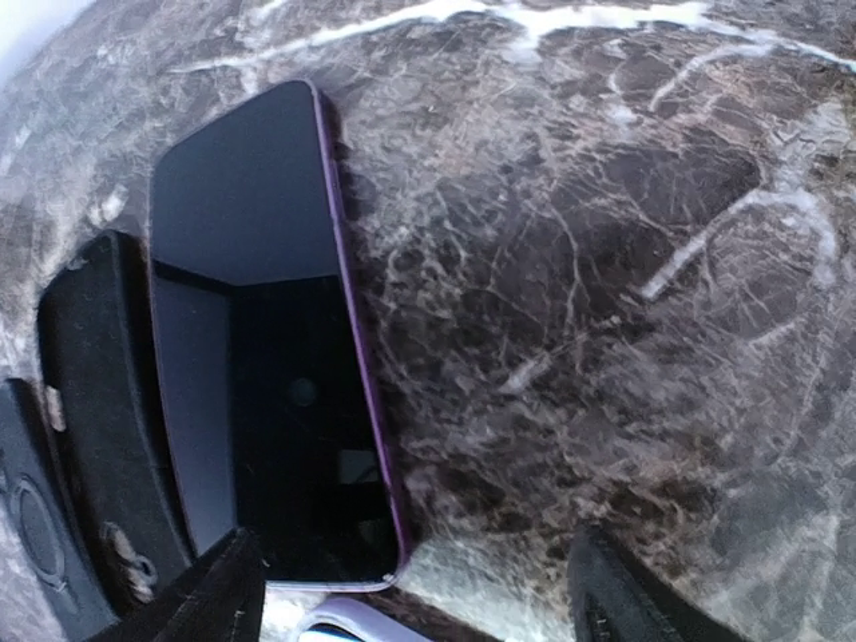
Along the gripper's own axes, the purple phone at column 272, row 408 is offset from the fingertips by 1.5 inches to the left, 0.7 inches up and 1.3 inches forward.
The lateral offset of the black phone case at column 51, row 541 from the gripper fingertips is 6.7 inches to the left.
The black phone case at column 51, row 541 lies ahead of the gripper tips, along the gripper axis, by 1.1 inches.
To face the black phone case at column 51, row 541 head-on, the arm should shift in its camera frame down.
